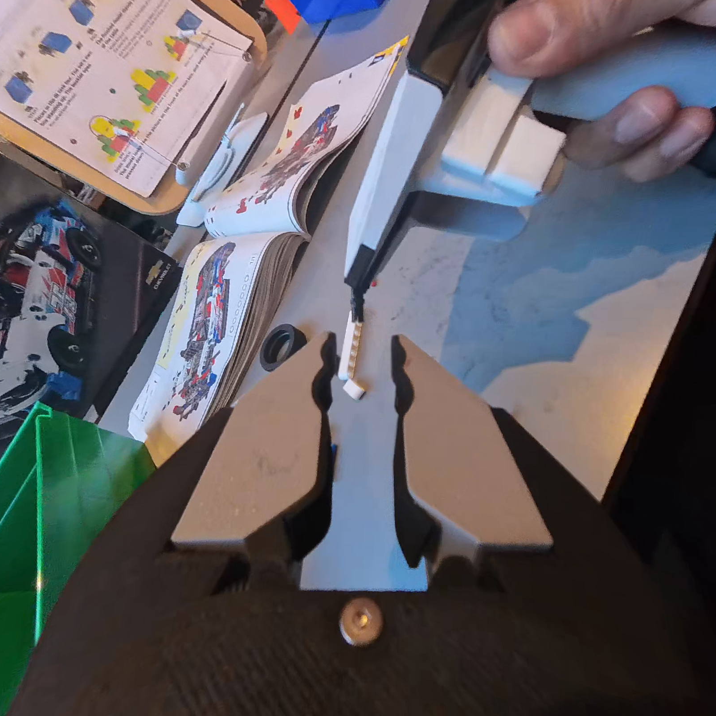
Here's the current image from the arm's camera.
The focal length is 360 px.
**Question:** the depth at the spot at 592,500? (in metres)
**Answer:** Relative to the camera, the spot at 592,500 sits at a depth of 0.069 metres.

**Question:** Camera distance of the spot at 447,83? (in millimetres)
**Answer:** Looking through the camera, the spot at 447,83 is about 109 millimetres away.

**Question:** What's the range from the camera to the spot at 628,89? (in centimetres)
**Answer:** The depth of the spot at 628,89 is 12.5 centimetres.

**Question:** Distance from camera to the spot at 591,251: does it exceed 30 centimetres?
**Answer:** no

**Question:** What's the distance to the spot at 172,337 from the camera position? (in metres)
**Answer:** In camera coordinates, the spot at 172,337 has a depth of 0.439 metres.

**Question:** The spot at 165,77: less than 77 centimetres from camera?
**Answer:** yes

